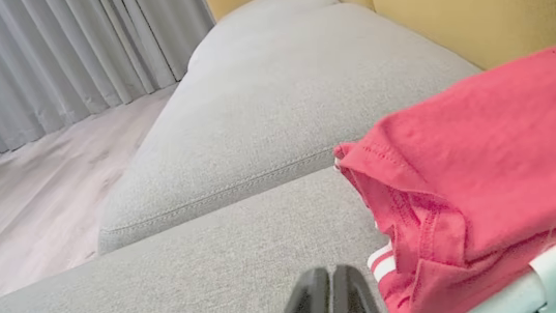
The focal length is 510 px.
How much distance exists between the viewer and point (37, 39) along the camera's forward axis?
12.116ft

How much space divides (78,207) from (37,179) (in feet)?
2.724

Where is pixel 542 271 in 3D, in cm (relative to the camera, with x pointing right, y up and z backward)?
(9.4, -4.0, -17.1)

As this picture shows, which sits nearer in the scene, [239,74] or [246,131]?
[246,131]

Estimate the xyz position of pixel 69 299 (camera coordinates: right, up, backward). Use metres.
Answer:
(-0.156, -0.107, -0.384)

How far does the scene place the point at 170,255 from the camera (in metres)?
0.386

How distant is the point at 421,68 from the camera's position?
2.233 ft

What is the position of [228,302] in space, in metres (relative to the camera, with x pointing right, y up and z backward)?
(-0.029, -0.084, -0.289)

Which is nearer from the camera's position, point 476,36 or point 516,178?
point 516,178

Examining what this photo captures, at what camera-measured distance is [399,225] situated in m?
0.203

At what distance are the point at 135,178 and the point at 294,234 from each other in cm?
42.0

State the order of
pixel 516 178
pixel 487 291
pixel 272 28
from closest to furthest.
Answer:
pixel 487 291 → pixel 516 178 → pixel 272 28

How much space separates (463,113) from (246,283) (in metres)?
0.155

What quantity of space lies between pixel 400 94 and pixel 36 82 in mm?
3647

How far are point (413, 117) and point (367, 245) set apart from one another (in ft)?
0.271

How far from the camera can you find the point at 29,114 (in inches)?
150.90

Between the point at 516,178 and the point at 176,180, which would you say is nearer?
the point at 516,178

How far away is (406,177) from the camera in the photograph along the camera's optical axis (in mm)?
220

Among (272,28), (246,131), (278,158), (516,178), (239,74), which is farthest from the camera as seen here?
(272,28)

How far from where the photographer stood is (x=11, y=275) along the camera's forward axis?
159.8cm

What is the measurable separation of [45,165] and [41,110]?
1.067 metres

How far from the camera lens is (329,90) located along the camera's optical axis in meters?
0.700

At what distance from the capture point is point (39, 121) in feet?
12.653
